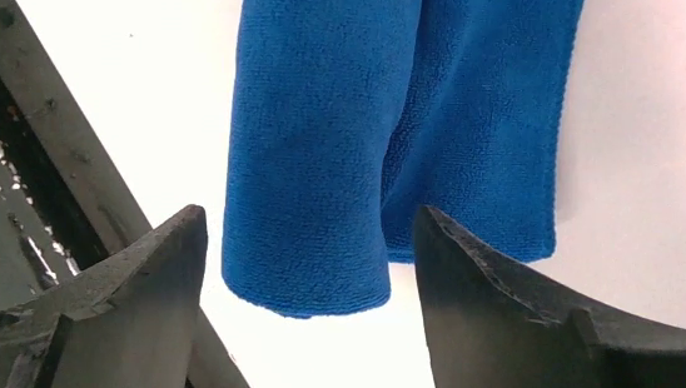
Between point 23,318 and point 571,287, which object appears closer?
point 23,318

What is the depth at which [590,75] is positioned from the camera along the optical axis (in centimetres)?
22.4

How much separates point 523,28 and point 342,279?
4.68 inches

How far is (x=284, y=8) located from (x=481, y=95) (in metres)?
0.090

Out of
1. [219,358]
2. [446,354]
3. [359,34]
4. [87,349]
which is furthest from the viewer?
[219,358]

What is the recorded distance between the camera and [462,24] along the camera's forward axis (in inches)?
7.54

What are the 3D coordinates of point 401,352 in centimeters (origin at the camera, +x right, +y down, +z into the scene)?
(2.5, 6.9, 24.3)

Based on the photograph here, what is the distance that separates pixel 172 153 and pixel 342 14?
9.6cm

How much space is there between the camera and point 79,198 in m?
0.211

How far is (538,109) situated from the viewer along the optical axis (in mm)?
210

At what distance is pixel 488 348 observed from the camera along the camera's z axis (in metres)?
0.088

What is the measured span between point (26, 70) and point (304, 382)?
171 millimetres

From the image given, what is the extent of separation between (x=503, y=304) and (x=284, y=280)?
0.270 feet

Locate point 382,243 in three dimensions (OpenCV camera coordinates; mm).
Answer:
(12, 16, 175)

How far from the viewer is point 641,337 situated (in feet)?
0.218

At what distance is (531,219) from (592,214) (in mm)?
40

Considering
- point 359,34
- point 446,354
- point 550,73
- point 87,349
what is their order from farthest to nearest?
point 550,73, point 359,34, point 446,354, point 87,349

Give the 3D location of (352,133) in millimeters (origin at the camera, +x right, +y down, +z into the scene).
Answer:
(3, -18, 157)

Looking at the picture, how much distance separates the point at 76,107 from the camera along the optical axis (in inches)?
7.96

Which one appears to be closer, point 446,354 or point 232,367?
point 446,354

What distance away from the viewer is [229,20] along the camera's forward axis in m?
0.200

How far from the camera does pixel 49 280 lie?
0.213 metres

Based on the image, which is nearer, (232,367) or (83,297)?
(83,297)
